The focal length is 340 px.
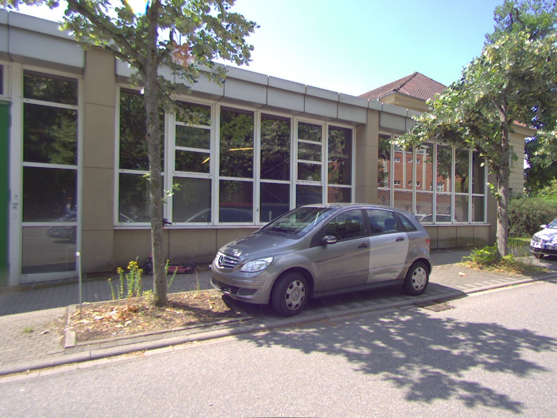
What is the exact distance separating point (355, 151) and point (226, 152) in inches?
700

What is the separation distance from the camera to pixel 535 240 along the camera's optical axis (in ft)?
36.8

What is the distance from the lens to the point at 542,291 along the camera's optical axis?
259 inches

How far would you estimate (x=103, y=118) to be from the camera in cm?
716

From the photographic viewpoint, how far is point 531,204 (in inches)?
717

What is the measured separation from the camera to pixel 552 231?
11.0m

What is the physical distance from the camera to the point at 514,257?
9256 mm

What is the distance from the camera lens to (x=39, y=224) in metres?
7.08

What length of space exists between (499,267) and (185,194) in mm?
8279

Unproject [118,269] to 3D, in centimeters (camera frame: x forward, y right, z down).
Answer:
(765, -354, 128)

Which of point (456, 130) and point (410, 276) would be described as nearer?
point (410, 276)

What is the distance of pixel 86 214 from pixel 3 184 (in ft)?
5.18

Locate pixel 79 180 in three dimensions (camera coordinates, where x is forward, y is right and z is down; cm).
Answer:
(729, -418, -57)

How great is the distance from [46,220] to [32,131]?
18.0m

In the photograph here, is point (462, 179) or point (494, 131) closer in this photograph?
point (494, 131)

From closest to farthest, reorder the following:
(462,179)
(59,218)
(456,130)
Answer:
(59,218), (456,130), (462,179)

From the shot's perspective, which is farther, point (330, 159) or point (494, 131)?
point (330, 159)

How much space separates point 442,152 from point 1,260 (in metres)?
17.4

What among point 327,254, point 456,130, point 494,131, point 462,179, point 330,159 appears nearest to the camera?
point 327,254

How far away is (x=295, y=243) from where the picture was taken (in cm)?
505

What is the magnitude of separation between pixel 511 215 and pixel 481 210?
5334mm

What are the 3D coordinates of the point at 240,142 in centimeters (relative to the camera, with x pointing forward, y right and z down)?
(1161, -127, -215)

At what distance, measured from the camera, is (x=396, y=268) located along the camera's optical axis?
6025mm
